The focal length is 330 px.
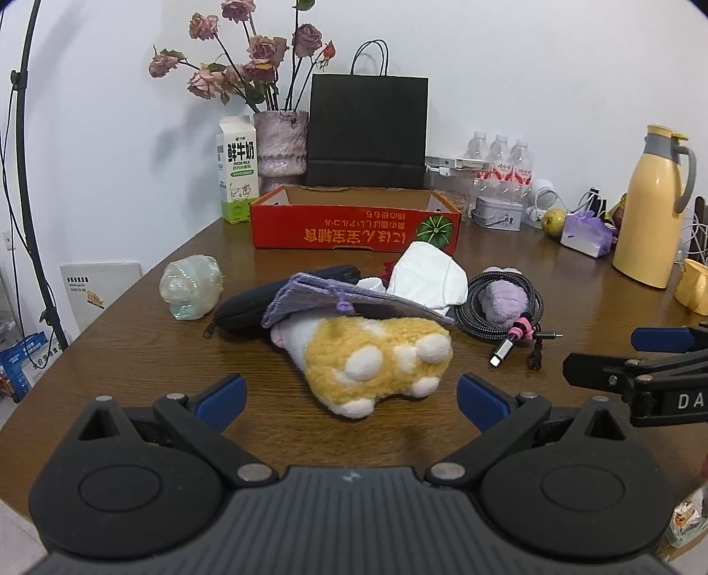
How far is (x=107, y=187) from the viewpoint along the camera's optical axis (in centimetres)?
77.3

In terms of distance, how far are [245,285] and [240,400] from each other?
29.1 centimetres

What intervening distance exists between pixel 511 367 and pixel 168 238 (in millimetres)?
933

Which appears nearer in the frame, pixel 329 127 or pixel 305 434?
pixel 305 434

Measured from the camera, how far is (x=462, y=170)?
650mm

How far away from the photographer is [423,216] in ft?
1.580

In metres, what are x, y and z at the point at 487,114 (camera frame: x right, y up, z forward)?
(0.348, 0.465, 0.711)

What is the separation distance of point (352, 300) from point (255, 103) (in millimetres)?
605

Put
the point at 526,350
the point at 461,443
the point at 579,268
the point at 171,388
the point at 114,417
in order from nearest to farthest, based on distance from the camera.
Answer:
the point at 114,417, the point at 461,443, the point at 171,388, the point at 526,350, the point at 579,268

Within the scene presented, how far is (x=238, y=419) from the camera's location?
20.5 centimetres

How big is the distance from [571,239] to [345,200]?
512mm

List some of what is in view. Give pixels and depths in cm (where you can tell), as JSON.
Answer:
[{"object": "coiled grey cable", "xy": [473, 323]}, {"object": "white mask", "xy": [432, 277], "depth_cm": 33.3}, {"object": "yellow thermos", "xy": [651, 208]}, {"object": "open red cardboard box", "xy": [354, 226], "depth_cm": 49.3}, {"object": "yellow plush paw", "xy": [376, 358], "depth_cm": 19.3}, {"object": "milk carton", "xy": [237, 175], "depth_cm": 63.0}]

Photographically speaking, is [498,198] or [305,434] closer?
[305,434]

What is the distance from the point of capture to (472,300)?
330 mm

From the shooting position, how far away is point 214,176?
785 mm

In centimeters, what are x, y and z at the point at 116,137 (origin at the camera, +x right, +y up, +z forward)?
(-69.7, 46.6, 70.8)

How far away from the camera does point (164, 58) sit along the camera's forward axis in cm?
47.5

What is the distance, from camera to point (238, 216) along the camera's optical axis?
0.668 metres
